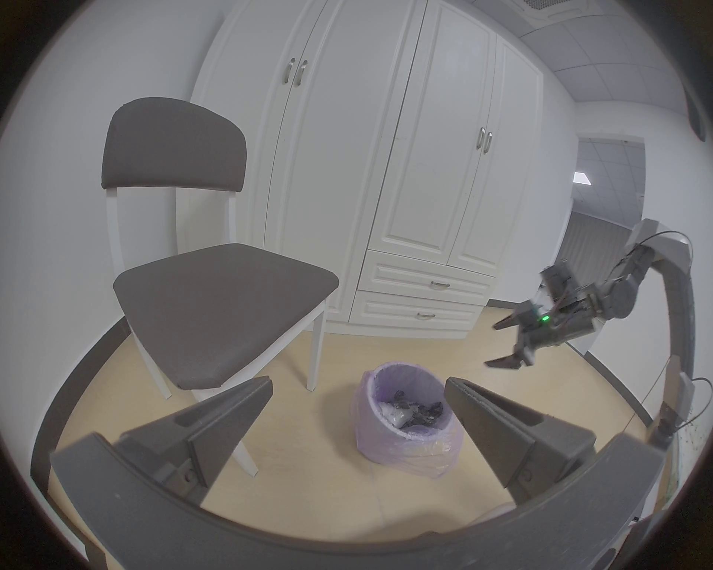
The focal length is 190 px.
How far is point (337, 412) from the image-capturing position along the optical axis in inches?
22.10

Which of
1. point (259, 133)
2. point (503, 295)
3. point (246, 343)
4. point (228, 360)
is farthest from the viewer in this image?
point (503, 295)

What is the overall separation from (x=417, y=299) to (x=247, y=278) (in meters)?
0.77

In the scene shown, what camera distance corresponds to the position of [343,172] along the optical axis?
24.53 inches

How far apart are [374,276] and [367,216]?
25.3 cm

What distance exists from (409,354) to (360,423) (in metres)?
0.59

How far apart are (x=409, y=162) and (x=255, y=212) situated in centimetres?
60.2

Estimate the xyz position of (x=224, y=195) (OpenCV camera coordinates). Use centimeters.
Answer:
(-38.9, -27.2, 47.0)

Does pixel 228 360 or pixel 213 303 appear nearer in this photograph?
pixel 228 360

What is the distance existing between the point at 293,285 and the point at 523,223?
2.15m

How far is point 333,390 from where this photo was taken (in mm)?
636

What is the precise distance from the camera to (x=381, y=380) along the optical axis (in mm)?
483

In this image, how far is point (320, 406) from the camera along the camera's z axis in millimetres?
566

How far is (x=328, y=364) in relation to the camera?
2.465 feet

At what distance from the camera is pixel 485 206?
757mm

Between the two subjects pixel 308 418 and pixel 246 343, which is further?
pixel 308 418

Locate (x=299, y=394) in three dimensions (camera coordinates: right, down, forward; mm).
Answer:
(-191, 366, 588)

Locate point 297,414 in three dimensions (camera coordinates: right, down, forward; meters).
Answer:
(-0.183, 0.398, 0.520)

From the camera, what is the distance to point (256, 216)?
2.094 feet

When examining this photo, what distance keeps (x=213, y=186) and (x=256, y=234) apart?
275 mm

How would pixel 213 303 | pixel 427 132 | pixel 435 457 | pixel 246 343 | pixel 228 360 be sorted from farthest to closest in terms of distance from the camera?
pixel 427 132, pixel 435 457, pixel 213 303, pixel 246 343, pixel 228 360

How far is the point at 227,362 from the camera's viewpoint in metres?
0.17

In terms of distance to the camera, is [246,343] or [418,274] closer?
[246,343]
